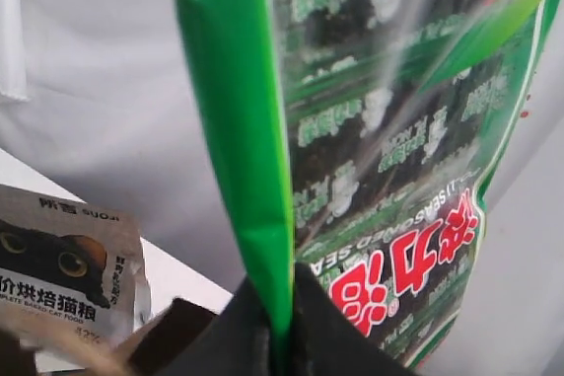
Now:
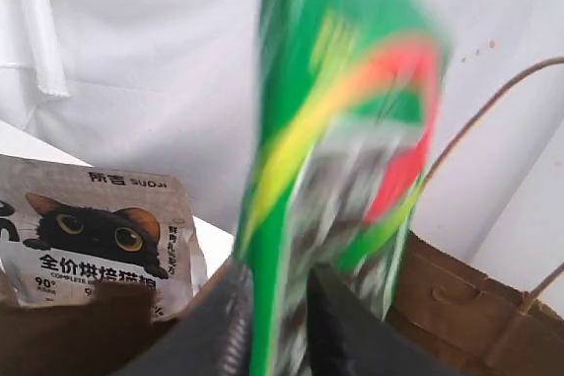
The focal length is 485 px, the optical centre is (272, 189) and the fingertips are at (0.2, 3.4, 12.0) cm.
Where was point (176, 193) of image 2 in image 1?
[128, 227]
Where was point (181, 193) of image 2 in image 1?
[133, 228]
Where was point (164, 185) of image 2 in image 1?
[116, 218]
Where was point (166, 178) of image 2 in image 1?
[119, 212]
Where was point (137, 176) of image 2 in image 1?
[89, 207]
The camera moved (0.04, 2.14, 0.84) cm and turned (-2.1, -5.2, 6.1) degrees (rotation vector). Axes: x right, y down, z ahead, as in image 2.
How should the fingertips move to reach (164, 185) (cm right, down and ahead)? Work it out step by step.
Same point in image 1: (116, 218)
Lens distortion: small
With the camera's turn undone = (116, 218) rotated by (2.1, 5.2, -6.1) degrees = (166, 213)
Shift in y = 213 − 185 = 28 px
Pixels from centre = 213 − 189 = 24 px
Depth = (focal length × move down − pixels from centre × move ahead) / shift = (485 × 2.14 − 24 × 0.84) / 28 = (1037.9 − 20.16) / 28 = 1017.74 / 28 = 36.3 cm
Right of the camera = (x − centre x) × depth / focal length = (164 − 272) × 36.3 / 485 = -8.1 cm
Down from the camera = (y − centre y) × depth / focal length = (185 − 189) × 36.3 / 485 = -0.3 cm
Offset = (right, down, depth) − fingertips = (-8.1, -0.3, 36.3) − (0.2, 3.4, 12.0) = (-8.3, -3.7, 24.3) cm
Would the fingertips close on that exact spot? no
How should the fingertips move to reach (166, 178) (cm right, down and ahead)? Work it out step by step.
Same point in image 1: (119, 212)
Lens distortion: small
With the camera's turn undone = (119, 212) rotated by (2.1, 5.2, -6.1) degrees = (169, 207)
Shift in y = 207 − 178 = 29 px
Pixels from centre = 207 − 189 = 18 px
Depth = (focal length × move down − pixels from centre × move ahead) / shift = (485 × 2.14 − 18 × 0.84) / 29 = (1037.9 − 15.12) / 29 = 1022.78 / 29 = 35.3 cm
Right of the camera = (x − centre x) × depth / focal length = (166 − 272) × 35.3 / 485 = -7.7 cm
Down from the camera = (y − centre y) × depth / focal length = (178 − 189) × 35.3 / 485 = -0.8 cm
Offset = (right, down, depth) − fingertips = (-7.7, -0.8, 35.3) − (0.2, 3.4, 12.0) = (-7.9, -4.2, 23.3) cm
Would the fingertips close on that exact spot? no
